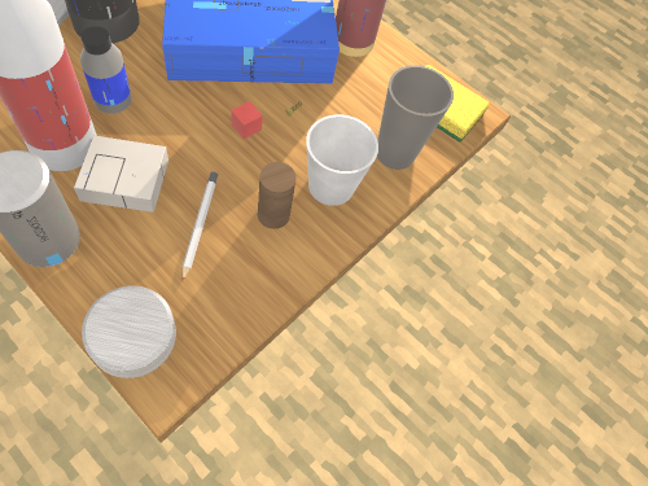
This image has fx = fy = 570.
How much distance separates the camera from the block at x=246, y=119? 0.673 m, roughly.
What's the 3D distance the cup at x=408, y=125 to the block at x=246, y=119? approx 0.194 m
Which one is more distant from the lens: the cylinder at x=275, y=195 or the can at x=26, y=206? The farther one is the cylinder.
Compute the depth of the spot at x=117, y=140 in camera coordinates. It's about 0.633 m away.
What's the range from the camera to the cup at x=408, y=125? 0.615 m or so.
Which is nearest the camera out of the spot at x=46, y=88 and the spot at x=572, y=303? The spot at x=46, y=88.
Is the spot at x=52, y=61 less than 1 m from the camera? Yes
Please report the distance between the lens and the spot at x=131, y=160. About 0.624 m from the camera.
